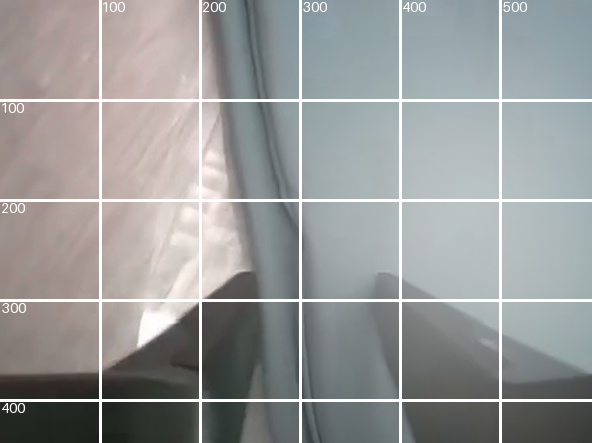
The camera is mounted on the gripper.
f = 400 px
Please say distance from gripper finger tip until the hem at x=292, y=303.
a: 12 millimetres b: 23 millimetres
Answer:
a
